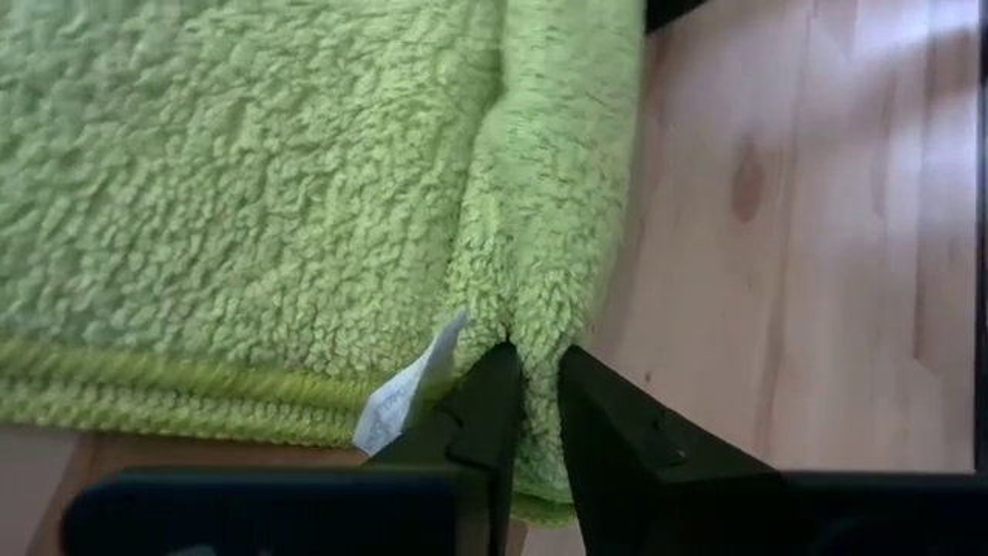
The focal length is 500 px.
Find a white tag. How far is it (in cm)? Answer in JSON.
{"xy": [411, 396], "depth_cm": 9.1}
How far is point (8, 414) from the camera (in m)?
0.07
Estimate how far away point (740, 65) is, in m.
0.18
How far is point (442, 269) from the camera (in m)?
0.10
